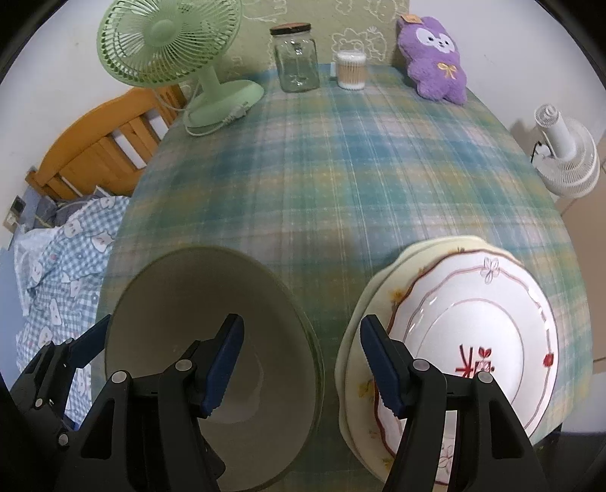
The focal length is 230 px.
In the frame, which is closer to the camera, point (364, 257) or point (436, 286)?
point (436, 286)

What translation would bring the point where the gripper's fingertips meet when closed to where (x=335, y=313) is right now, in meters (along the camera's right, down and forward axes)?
(0.028, 0.009, 0.062)

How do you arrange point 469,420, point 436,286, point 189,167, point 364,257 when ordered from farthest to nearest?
point 189,167 > point 364,257 > point 436,286 > point 469,420

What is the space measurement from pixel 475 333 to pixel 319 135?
29.7 cm

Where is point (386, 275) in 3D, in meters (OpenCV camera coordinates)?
(0.061, 0.012, 0.161)

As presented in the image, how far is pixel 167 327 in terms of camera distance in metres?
0.123

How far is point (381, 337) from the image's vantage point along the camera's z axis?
92mm

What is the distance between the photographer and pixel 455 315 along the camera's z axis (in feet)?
0.483

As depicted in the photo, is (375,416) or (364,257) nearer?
(375,416)

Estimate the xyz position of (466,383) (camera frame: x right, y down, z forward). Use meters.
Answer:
(0.063, 0.047, 0.063)

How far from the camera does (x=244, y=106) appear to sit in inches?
13.14

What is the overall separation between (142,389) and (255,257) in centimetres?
16.9

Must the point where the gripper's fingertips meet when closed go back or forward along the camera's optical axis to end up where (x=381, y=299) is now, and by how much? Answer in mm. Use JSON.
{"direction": "forward", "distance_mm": 20}

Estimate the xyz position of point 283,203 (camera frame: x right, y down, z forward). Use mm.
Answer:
(-20, -60, 245)

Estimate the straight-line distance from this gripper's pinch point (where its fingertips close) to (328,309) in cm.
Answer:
6.8

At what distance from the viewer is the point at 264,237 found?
23.0 cm

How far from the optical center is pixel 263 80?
15.78 inches

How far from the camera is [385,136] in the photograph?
0.277 metres

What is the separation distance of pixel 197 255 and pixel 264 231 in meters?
0.126

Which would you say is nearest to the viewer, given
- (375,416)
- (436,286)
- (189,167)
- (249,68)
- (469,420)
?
(469,420)

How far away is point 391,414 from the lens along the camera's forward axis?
0.110 metres

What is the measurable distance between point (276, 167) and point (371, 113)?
0.188m

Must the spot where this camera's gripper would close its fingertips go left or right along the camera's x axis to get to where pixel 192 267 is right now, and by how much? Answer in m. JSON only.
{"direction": "left", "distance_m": 0.059}

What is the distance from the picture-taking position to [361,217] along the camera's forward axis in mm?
227

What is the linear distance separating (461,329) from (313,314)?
124mm

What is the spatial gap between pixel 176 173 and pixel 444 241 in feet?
1.153

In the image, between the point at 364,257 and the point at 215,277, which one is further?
the point at 364,257
